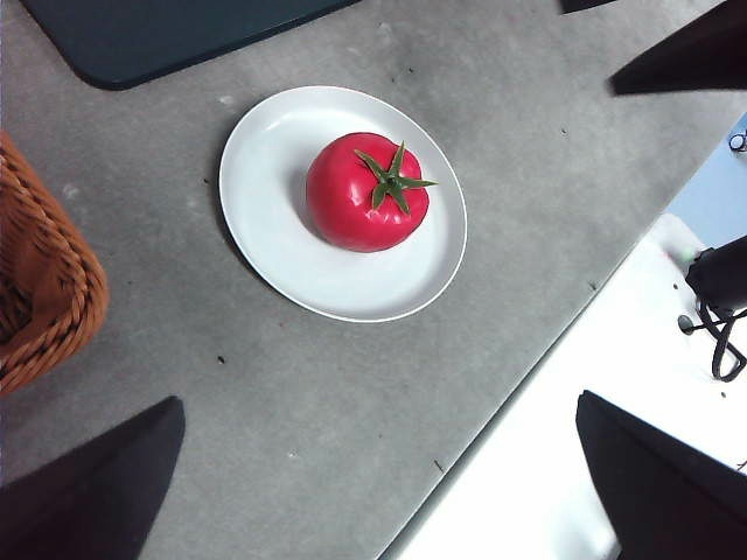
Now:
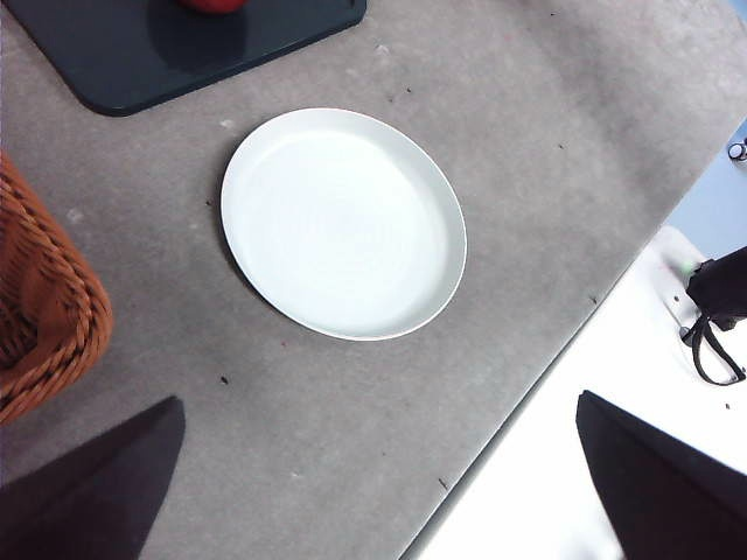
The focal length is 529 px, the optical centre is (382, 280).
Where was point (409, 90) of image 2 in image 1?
[411, 70]
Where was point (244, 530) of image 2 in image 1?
[240, 508]
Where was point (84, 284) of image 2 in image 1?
[80, 258]
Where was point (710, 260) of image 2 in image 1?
[710, 249]
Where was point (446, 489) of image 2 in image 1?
[442, 471]
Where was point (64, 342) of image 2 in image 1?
[59, 317]
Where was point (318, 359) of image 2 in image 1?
[315, 340]
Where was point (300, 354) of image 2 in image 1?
[298, 334]
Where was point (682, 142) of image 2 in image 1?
[685, 130]
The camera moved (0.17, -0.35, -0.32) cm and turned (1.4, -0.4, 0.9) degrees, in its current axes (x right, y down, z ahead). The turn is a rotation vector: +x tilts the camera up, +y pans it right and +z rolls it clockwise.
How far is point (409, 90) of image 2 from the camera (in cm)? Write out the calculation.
Match in image 1: (411, 70)
Lens distortion: small
With the camera's turn undone = (411, 70) rotated by (-1.4, 0.4, -0.9) degrees = (411, 84)
Parallax in y = 84 - 90 = -6 px, too small to triangulate
Estimated depth ~ 48.1 cm
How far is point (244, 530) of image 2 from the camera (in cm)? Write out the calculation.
Match in image 1: (240, 508)
Lens distortion: small
With the camera's turn undone = (240, 508) rotated by (-1.4, 0.4, -0.9) degrees = (246, 525)
Parallax in y = 525 - 530 = -5 px, too small to triangulate
Estimated depth ~ 30.3 cm
